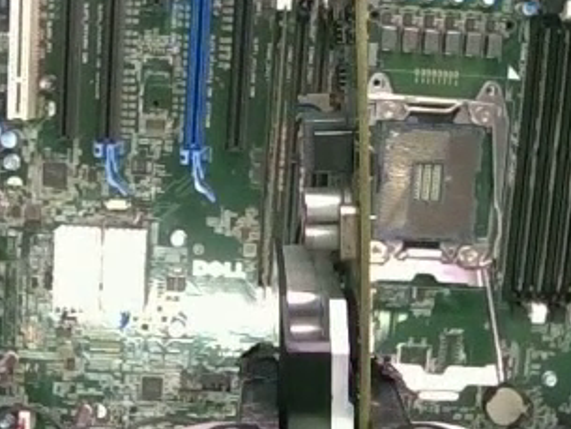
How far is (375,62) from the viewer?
352 mm

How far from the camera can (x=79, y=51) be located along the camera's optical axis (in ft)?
1.13

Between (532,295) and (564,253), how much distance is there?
2.7 cm

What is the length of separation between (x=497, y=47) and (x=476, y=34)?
0.01 metres

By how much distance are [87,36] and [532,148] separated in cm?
22.3

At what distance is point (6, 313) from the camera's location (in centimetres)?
36.9

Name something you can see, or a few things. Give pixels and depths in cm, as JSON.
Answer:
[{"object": "CPU socket", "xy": [435, 167], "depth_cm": 36.3}]

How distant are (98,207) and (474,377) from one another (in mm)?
193

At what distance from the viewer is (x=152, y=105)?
0.35 meters

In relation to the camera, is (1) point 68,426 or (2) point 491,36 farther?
(1) point 68,426

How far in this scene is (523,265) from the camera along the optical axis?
1.223 feet

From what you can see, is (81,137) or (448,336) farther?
(448,336)

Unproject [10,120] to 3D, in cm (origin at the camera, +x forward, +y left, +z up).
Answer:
(34.8, 13.1, 4.5)

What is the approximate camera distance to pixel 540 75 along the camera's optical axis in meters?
0.36

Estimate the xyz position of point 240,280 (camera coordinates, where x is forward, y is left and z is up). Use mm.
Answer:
(371, 22, -32)

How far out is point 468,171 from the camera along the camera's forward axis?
14.31 inches

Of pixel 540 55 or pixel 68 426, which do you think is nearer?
pixel 540 55

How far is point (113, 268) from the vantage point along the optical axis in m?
0.36
